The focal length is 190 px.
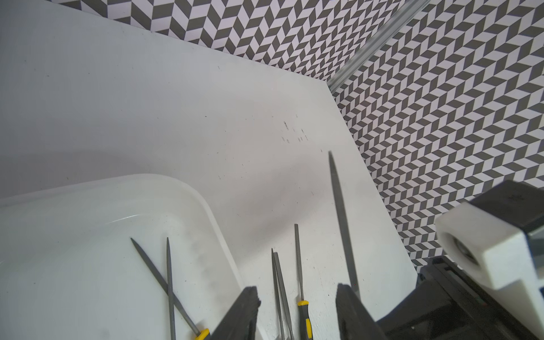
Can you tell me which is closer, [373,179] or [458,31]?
[458,31]

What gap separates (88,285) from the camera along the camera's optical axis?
173 mm

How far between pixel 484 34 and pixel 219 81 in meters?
0.662

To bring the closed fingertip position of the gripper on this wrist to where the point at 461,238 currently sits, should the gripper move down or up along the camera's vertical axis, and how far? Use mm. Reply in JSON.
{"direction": "up", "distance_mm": 20}

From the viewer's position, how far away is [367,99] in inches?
27.12

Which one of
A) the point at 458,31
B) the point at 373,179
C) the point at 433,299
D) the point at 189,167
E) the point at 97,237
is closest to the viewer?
the point at 433,299

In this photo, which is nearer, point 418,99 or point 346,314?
point 346,314

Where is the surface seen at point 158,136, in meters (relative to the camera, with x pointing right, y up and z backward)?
(-0.175, 0.055, -0.267)

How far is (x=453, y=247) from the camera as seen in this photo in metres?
0.112

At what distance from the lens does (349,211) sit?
20.15 inches

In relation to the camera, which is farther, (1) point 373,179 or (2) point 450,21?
(1) point 373,179

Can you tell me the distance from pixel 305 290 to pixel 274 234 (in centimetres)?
10.4

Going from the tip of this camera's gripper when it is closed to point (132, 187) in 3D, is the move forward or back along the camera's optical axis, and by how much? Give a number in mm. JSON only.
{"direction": "forward", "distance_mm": 85}

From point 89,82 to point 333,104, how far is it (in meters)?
0.653

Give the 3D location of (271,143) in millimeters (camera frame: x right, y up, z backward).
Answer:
(-23, 70, -414)

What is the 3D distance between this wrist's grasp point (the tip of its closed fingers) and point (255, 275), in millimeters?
207

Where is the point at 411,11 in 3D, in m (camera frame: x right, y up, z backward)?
(0.378, 0.459, -0.559)

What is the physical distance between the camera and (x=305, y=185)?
43.4 cm

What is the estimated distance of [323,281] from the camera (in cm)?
36.1

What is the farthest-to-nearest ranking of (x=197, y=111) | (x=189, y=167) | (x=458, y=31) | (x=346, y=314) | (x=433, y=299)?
(x=458, y=31)
(x=197, y=111)
(x=189, y=167)
(x=433, y=299)
(x=346, y=314)

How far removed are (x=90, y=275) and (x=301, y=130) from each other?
45.2 cm

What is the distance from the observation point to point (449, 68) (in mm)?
531

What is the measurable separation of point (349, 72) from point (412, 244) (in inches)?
24.84

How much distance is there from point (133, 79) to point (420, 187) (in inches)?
30.86

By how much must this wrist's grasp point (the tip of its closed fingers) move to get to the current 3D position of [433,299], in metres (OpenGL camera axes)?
(0.109, -0.032, -0.042)

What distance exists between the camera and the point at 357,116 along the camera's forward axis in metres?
0.722

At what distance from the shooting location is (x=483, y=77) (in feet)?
1.620
